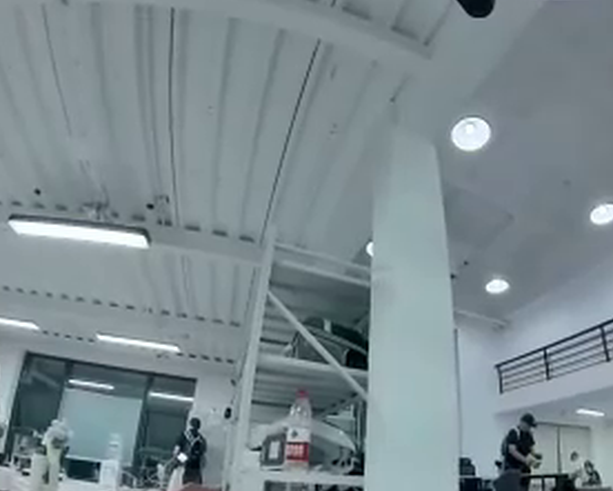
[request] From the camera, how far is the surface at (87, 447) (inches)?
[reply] It's 159.3 in away.
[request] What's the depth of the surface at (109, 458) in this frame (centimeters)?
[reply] Its depth is about 401.5 cm.
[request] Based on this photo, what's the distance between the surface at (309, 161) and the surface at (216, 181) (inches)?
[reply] Straight line: 28.1 in.
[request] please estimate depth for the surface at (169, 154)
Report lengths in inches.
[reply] The surface at (169, 154) sits about 95.0 in away.
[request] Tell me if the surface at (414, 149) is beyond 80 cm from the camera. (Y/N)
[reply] Y
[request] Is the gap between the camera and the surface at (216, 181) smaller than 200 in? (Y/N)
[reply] Y
